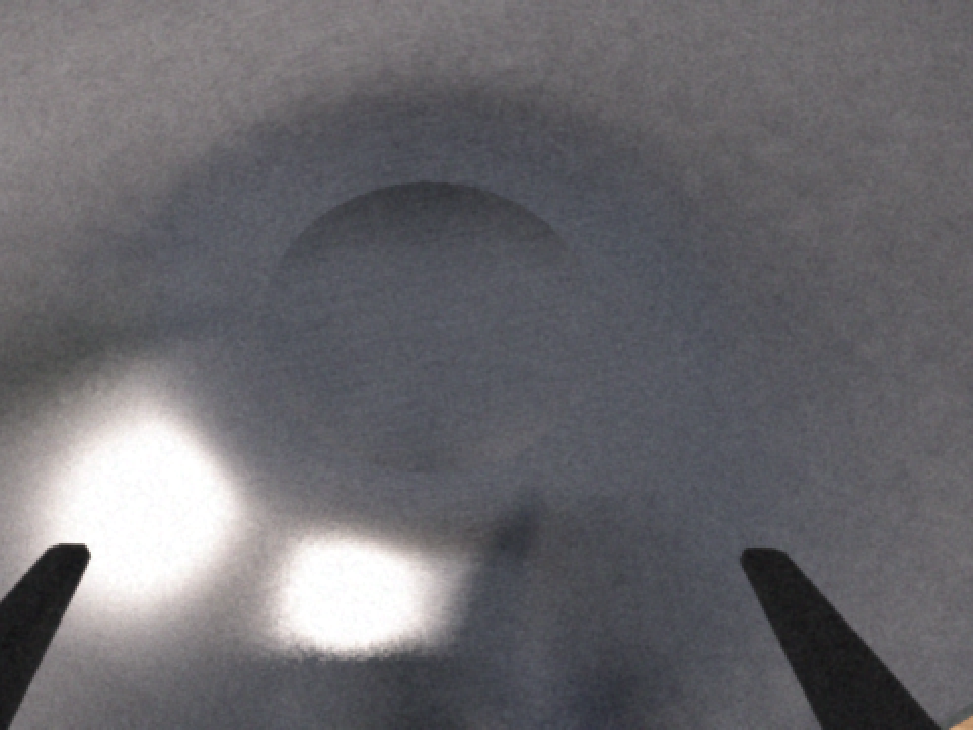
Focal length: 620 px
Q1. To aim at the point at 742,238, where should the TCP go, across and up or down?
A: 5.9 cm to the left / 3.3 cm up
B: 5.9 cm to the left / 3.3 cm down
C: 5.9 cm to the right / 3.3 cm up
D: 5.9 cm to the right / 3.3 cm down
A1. C: 5.9 cm to the right / 3.3 cm up

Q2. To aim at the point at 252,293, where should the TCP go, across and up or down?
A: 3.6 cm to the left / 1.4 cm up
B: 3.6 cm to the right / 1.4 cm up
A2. A: 3.6 cm to the left / 1.4 cm up

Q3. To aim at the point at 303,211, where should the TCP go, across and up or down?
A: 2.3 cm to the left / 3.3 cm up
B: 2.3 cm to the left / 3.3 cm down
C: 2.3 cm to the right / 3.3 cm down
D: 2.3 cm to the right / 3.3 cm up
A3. A: 2.3 cm to the left / 3.3 cm up

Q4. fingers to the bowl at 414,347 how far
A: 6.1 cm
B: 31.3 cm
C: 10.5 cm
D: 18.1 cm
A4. A: 6.1 cm

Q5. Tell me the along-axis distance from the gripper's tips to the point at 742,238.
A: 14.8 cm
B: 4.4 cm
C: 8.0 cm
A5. B: 4.4 cm

